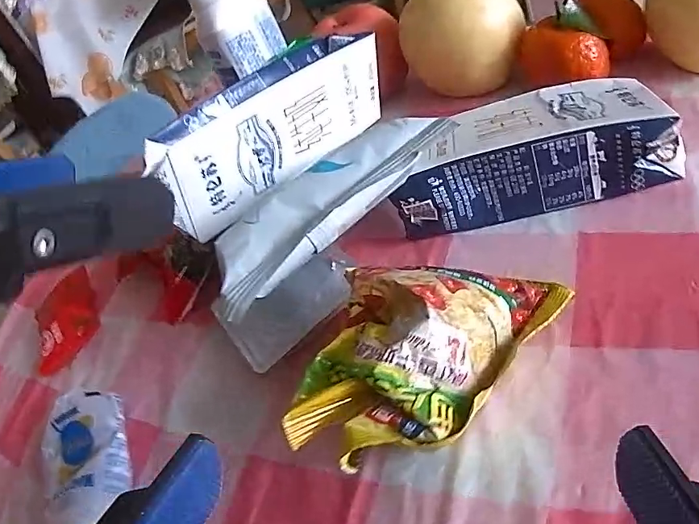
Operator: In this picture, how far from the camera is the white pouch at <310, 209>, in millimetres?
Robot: Around 156 millimetres.
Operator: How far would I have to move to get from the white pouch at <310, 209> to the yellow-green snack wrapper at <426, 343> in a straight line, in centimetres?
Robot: Looks like 5.9 centimetres.
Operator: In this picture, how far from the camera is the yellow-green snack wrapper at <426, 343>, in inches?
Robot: It's roughly 5.4 inches from the lens.
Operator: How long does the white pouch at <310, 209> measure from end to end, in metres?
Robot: Estimated 0.086 metres.
